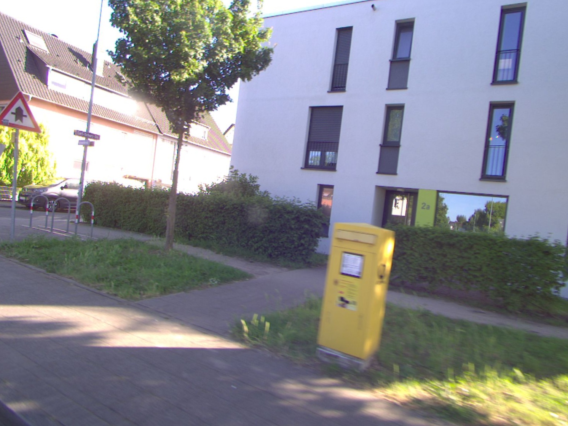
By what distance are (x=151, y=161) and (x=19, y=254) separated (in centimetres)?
2909

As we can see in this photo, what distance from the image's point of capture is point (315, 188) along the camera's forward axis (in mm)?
14135

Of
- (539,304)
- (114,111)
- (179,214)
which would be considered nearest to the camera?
(539,304)

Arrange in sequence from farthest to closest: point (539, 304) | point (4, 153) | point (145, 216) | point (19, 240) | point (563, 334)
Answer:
point (4, 153) → point (145, 216) → point (19, 240) → point (539, 304) → point (563, 334)

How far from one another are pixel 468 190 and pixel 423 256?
478 centimetres

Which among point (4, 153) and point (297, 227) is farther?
point (4, 153)

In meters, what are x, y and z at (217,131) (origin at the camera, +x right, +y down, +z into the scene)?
(-7.79, -9.32, 44.95)

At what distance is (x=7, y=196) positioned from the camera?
22638 millimetres

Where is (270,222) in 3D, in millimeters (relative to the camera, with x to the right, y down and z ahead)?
(-351, 230, 9988)

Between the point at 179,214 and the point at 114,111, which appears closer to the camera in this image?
the point at 179,214

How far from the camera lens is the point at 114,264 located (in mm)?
6940

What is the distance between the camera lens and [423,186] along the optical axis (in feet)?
39.6

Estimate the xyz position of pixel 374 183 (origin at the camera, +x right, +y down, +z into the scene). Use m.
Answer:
(3.16, -1.00, 12.94)

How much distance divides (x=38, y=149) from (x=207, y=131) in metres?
20.1

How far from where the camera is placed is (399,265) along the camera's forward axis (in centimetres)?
795

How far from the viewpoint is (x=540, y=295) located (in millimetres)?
6583

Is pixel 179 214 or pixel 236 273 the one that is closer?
pixel 236 273

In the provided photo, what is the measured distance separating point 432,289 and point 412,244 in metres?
1.00

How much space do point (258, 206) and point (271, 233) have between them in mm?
768

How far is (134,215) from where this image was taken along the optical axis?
13.3 m

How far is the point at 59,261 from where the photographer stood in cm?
683

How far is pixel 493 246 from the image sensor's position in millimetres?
7038

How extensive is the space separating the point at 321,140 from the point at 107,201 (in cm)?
821
